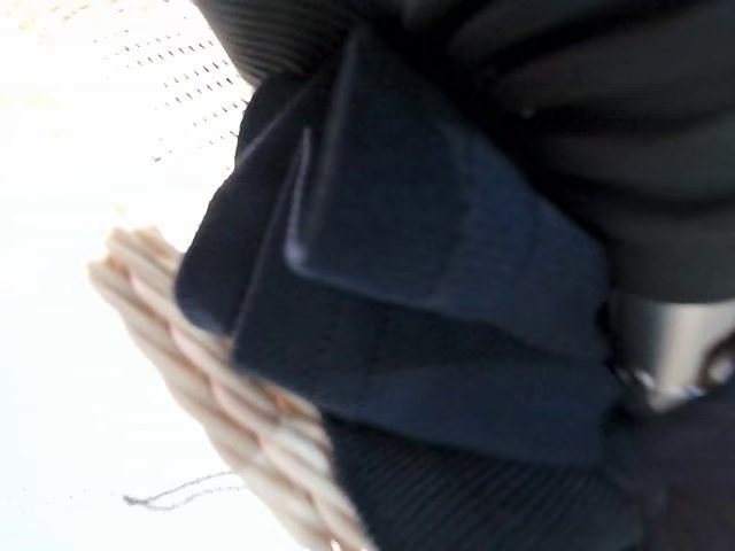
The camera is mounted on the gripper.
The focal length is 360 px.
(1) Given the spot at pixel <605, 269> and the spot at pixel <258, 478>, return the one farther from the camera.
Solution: The spot at pixel <258, 478>
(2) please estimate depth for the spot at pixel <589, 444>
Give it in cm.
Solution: 7.0cm
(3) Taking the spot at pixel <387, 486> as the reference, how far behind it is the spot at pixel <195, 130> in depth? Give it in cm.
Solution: 10.7cm
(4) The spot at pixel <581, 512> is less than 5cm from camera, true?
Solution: No
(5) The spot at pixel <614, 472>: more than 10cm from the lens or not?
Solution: No
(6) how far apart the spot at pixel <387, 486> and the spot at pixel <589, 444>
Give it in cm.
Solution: 4.0cm
